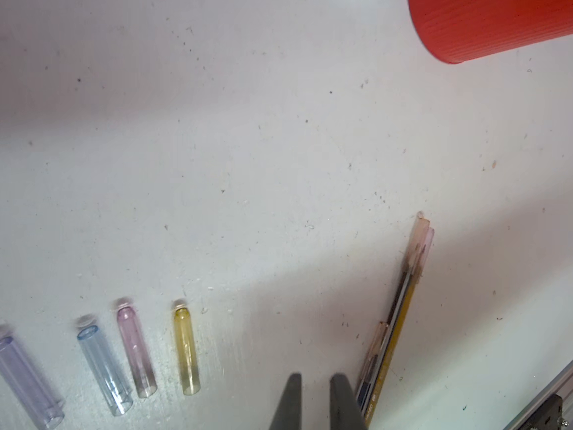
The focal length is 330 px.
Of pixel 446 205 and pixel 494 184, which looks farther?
pixel 494 184

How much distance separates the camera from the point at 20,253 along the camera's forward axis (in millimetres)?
164

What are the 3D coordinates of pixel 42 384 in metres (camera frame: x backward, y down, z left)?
(-0.176, 0.077, 0.117)

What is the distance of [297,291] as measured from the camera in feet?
0.772

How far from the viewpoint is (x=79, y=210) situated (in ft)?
0.563

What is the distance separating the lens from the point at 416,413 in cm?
31.8

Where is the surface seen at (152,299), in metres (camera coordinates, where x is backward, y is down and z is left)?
(-0.193, 0.043, 0.073)

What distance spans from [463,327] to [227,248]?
272 mm

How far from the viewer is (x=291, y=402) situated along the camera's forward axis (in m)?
0.083

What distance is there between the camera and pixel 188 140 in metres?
0.189

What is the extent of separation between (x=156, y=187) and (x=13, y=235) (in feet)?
0.205

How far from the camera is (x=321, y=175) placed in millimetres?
231

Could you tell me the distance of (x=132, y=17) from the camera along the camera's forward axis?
17.0 cm

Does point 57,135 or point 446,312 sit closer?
point 57,135

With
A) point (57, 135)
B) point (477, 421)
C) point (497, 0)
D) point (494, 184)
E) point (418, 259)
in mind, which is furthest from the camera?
point (477, 421)

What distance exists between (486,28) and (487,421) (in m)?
0.405

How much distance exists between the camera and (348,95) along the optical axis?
233 millimetres

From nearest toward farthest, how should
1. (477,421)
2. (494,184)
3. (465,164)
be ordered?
(465,164) → (494,184) → (477,421)

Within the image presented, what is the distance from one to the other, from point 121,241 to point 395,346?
9.16 inches

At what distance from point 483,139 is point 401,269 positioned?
150 millimetres

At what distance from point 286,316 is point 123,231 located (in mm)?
114

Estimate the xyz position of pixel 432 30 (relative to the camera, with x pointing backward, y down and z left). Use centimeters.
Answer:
(-24.3, -13.3, -11.3)

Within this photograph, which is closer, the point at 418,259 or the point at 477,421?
the point at 418,259
